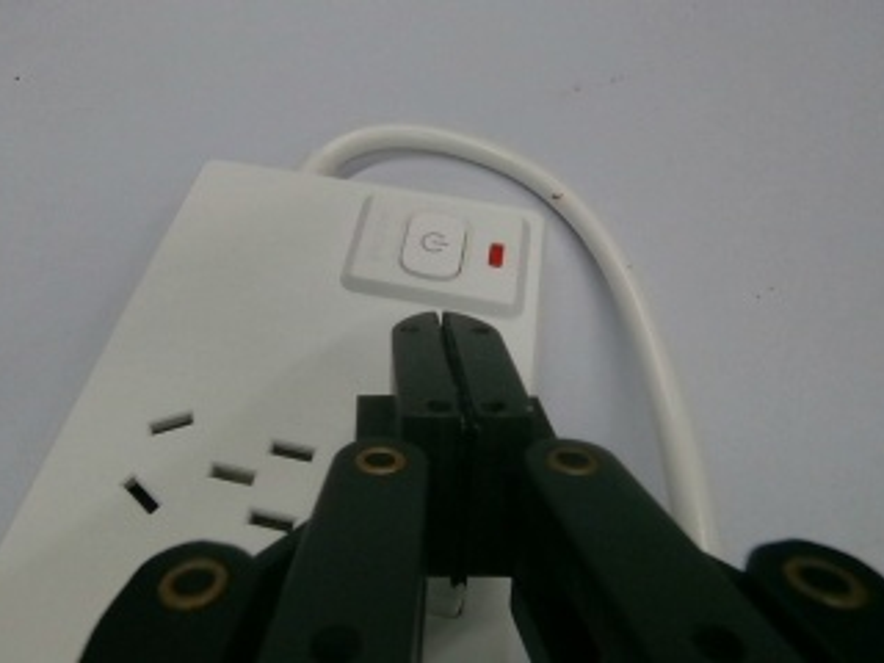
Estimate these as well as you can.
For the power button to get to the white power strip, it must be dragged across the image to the left.
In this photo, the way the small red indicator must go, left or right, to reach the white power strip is left.
